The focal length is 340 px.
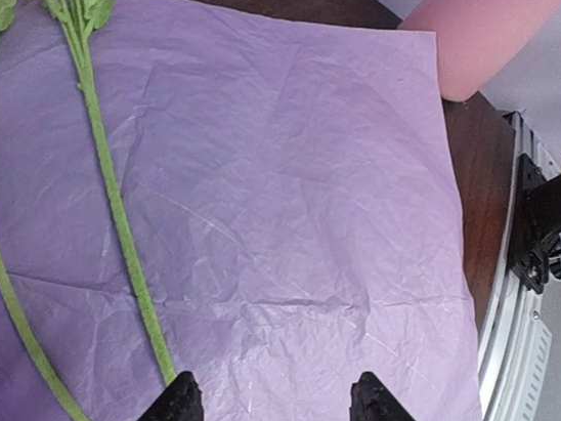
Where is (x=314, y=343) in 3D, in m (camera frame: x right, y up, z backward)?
(0.021, -0.080, -0.197)

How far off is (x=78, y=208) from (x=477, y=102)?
18.61 inches

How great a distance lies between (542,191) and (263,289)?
0.345 m

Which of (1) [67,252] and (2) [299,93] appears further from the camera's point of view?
(2) [299,93]

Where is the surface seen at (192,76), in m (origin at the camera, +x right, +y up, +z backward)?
(-0.066, 0.101, -0.241)

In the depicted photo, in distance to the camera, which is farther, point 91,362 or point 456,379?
point 456,379

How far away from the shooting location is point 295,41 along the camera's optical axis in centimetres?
29.8

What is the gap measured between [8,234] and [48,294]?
0.044 m

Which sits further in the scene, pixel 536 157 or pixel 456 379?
pixel 536 157

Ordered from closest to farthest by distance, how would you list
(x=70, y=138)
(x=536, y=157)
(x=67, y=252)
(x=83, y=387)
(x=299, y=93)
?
(x=83, y=387) → (x=67, y=252) → (x=70, y=138) → (x=299, y=93) → (x=536, y=157)

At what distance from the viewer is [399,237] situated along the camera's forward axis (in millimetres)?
241

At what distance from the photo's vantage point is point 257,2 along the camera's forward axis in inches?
12.18

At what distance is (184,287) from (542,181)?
18.69 inches

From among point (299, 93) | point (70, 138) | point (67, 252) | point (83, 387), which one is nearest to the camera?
point (83, 387)

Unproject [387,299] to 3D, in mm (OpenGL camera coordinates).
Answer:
(73, -60, -221)

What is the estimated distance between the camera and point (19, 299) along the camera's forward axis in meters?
0.144

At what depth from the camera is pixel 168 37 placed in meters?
0.248

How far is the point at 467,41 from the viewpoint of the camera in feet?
0.938

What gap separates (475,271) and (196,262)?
0.246 m

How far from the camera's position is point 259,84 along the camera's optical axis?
261 millimetres

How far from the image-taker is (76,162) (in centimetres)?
18.6

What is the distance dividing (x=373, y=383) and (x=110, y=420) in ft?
0.460

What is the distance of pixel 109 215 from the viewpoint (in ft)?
0.600
